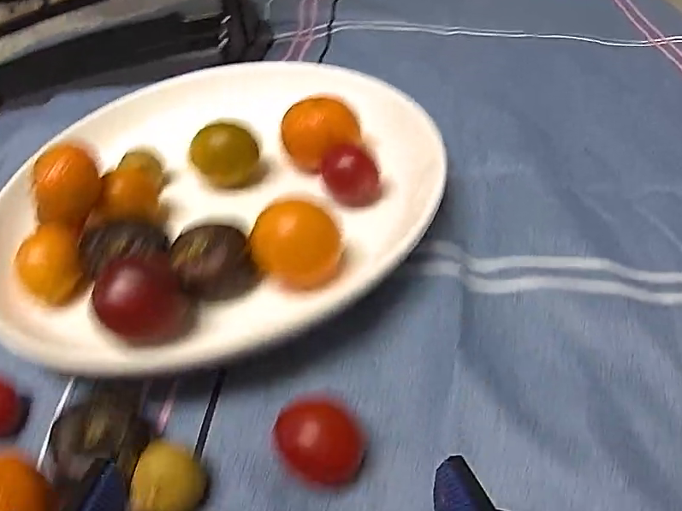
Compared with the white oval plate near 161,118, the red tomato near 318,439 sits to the right in the photo.
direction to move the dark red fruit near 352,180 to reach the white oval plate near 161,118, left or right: left
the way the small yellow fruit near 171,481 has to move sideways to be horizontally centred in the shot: right.
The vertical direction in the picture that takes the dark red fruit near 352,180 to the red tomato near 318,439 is down.
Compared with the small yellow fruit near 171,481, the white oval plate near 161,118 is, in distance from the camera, farther.
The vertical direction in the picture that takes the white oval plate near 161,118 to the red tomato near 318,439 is down.
